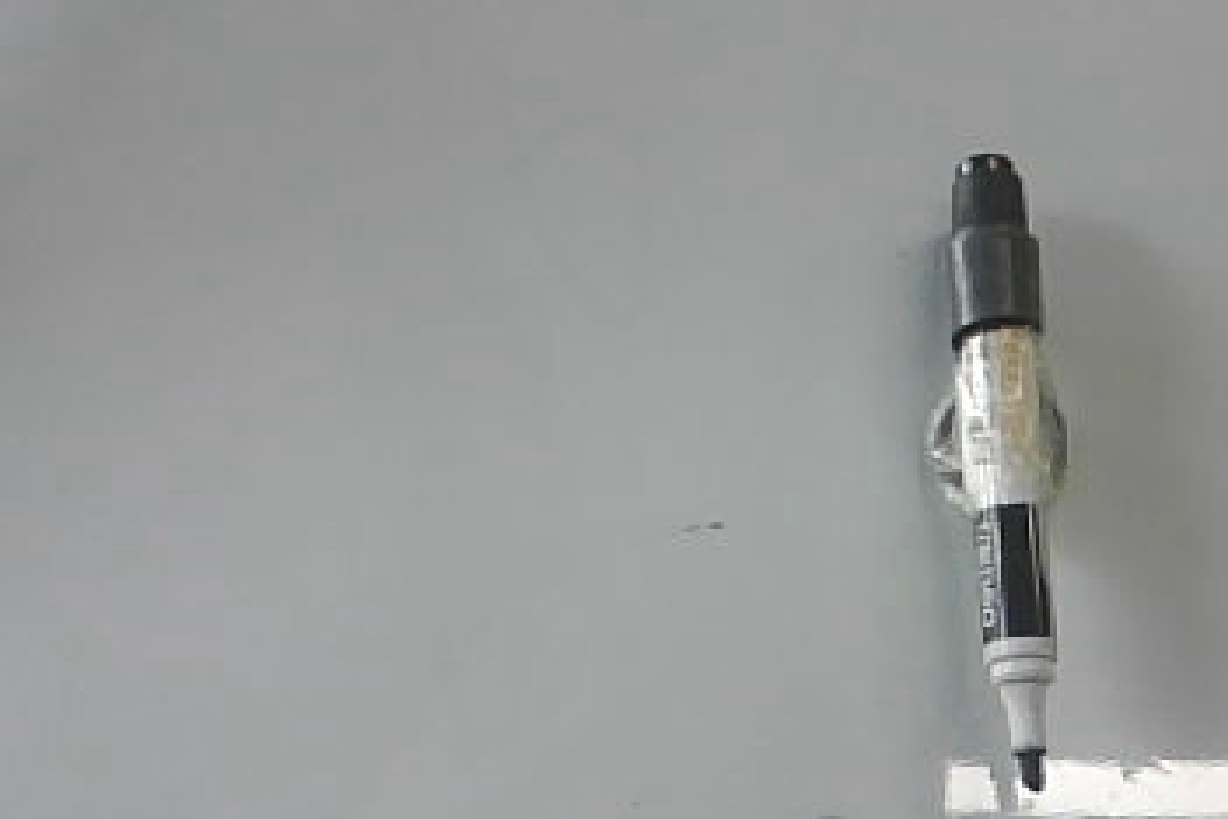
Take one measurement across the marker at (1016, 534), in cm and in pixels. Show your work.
Real size ≈ 12.6 cm
Endpoints: (966, 160), (1045, 746)
Size in pixels = √((1045 - 966)² + (746 - 160)²) = 591 px
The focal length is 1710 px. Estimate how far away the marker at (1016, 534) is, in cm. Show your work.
Distance = focal length × real size / size in pixels = 1710 × 12.6 / 591 = 36.5 cm
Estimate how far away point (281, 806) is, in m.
0.367
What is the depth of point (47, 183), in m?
0.389
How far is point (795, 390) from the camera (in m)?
0.381
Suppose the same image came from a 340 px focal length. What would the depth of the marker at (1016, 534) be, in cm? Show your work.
Distance = focal length × real size / size in pixels = 340 × 12.6 / 591 = 7.2 cm
